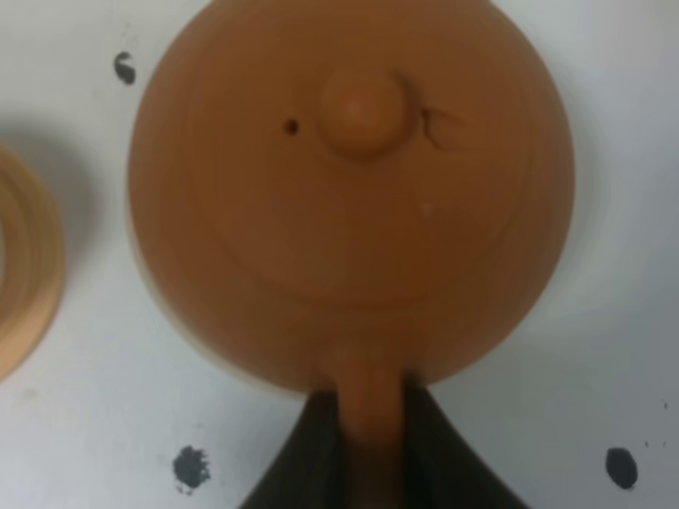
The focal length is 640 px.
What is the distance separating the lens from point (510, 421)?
16.6 cm

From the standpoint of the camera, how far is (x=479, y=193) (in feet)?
0.50

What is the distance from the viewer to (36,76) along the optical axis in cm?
17.0

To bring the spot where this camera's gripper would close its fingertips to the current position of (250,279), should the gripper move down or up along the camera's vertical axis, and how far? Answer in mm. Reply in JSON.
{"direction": "up", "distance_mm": 25}

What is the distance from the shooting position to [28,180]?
16.4 centimetres

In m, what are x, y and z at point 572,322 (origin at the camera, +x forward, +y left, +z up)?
(0.171, -0.060, -0.018)

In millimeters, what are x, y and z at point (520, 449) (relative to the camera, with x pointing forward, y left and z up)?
(164, -45, -49)

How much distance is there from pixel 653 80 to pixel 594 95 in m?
0.02

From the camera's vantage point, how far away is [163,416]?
0.16 meters

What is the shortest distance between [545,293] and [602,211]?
0.03 m

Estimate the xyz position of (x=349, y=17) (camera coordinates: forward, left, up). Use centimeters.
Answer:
(15.3, -0.2, 5.6)

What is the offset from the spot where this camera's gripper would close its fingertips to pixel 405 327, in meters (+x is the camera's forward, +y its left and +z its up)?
(0.024, -0.012, 0.014)

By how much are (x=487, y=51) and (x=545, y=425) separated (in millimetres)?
95

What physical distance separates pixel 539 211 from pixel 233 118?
0.08 meters

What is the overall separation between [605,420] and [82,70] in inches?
6.43

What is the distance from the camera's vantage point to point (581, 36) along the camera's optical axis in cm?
18.2

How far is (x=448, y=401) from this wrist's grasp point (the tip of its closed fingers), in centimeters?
5.2

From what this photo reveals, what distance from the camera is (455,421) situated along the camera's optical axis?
16.5 centimetres

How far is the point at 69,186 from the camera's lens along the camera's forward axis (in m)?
0.17

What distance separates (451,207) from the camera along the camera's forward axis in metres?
0.15

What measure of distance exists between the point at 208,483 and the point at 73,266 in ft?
0.21

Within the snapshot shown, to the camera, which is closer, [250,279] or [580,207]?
[250,279]

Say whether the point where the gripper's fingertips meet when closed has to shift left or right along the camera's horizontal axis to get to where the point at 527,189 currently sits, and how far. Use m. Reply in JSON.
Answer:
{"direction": "right", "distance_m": 0.042}
